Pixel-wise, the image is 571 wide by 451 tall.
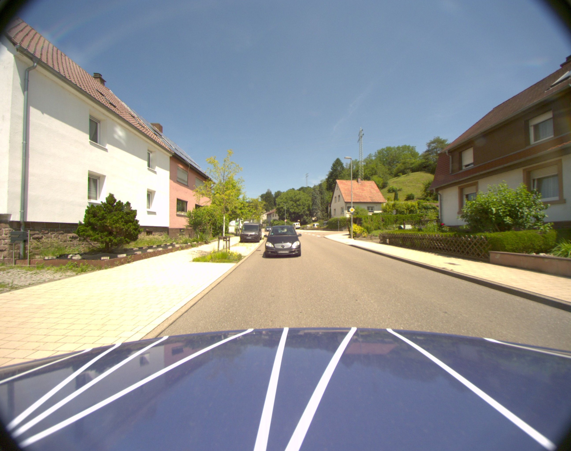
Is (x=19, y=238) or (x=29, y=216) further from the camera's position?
(x=29, y=216)

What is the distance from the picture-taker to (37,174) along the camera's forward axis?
7115 mm

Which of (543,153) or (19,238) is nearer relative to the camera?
(19,238)

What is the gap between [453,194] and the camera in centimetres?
1342

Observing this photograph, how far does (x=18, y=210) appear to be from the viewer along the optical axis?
663 cm

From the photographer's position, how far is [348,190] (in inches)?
1680

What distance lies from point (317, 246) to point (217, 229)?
32.7ft

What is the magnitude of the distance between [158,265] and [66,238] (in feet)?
13.3

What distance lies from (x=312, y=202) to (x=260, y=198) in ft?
156

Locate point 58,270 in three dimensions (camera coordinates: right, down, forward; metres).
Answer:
(-7.19, 1.34, 6.32)

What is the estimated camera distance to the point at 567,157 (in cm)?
773

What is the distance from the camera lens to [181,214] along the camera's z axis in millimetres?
17209

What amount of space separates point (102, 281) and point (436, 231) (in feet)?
49.6

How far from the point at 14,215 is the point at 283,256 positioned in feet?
32.6

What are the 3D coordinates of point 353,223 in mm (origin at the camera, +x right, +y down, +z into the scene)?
(8089, -477, 24413)

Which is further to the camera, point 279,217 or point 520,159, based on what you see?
point 279,217

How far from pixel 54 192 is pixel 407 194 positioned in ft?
202

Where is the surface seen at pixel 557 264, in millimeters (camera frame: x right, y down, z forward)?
(6725, 919, 4985)

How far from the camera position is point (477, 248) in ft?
23.2

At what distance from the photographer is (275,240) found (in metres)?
9.89

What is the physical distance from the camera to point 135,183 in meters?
11.8

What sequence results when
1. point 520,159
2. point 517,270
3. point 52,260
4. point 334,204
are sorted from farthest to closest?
point 334,204, point 520,159, point 52,260, point 517,270

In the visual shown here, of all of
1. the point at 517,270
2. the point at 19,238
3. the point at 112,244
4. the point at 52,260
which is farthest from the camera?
the point at 112,244
